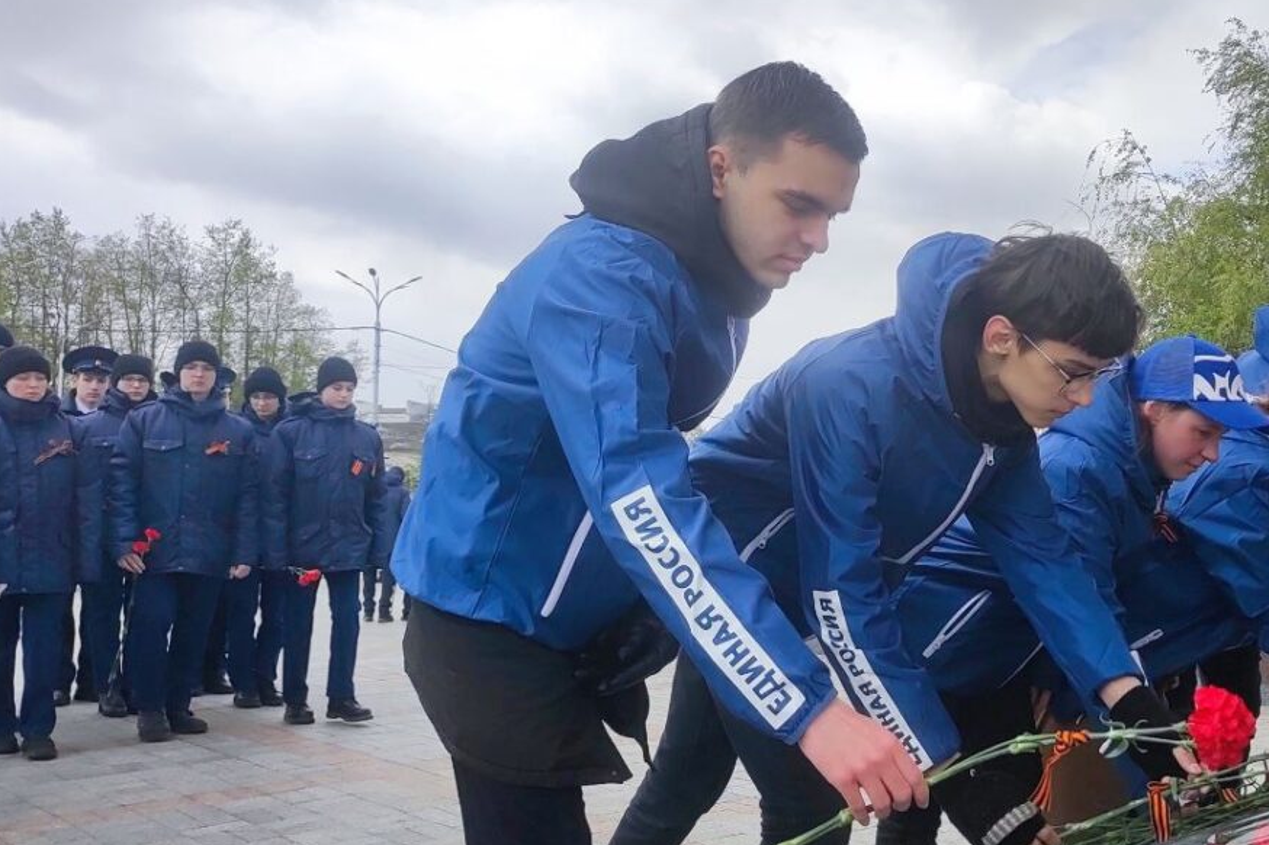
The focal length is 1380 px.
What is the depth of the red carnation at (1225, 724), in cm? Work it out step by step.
Endpoints: (1220, 687), (1220, 772)
Real span ≈ 13.8 cm
Apparent span = 772 - 687 = 85 px
Distance from the camera = focal length · real span / apparent span = 1380 · 13.8 / 85 = 224.0 cm
